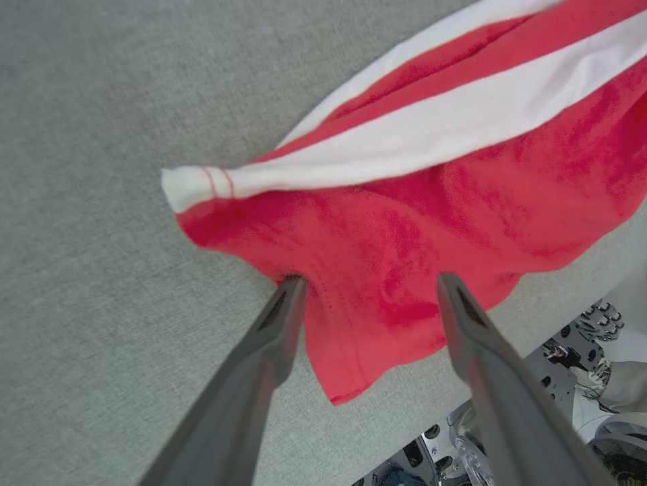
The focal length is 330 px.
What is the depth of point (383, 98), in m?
0.14
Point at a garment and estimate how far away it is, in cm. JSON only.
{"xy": [563, 96], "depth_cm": 15.9}
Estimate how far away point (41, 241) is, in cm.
11.7
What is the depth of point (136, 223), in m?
0.13
